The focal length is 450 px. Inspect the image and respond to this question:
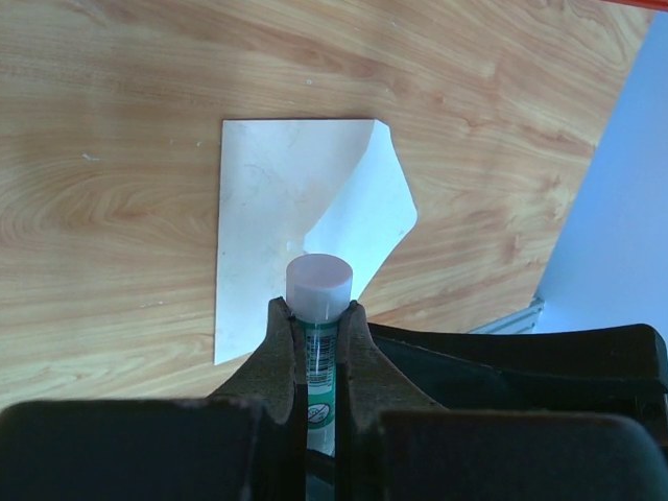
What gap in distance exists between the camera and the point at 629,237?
2.198 ft

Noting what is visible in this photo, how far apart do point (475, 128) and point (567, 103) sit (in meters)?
0.187

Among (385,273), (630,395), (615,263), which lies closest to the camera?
(630,395)

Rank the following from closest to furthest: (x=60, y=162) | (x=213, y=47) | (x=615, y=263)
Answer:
(x=60, y=162), (x=213, y=47), (x=615, y=263)

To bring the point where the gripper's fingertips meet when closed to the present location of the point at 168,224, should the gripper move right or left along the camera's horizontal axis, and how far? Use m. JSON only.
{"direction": "left", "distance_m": 0.084}

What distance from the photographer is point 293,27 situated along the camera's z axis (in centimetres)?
23.9

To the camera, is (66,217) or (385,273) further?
(385,273)

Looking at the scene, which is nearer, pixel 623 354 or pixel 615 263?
pixel 623 354

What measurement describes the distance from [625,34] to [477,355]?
575 mm

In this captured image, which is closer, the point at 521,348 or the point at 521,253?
the point at 521,348

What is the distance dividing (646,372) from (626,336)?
0.014m

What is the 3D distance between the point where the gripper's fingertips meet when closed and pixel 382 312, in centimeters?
27.9

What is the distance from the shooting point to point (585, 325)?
72.7cm

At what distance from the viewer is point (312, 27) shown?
247mm

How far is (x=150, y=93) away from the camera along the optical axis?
203 millimetres

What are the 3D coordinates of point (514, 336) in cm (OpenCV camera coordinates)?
(6.7, 3.2, 16.8)

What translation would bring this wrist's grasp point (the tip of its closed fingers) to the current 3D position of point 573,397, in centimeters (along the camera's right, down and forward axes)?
(8.5, 3.1, 0.4)

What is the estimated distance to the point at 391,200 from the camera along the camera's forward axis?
0.345 meters

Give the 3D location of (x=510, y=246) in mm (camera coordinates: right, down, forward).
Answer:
(223, -5, 570)

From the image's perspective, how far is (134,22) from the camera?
187mm

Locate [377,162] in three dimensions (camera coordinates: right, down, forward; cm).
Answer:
(3.1, -6.2, 32.1)

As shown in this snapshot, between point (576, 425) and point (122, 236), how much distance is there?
225 mm

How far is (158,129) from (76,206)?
51 mm

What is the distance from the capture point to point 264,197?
268 millimetres

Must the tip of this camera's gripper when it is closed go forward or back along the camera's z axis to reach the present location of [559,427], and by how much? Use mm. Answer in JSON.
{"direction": "back", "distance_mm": 117}

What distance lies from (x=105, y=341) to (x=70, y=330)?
21 millimetres

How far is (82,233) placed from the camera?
207 millimetres
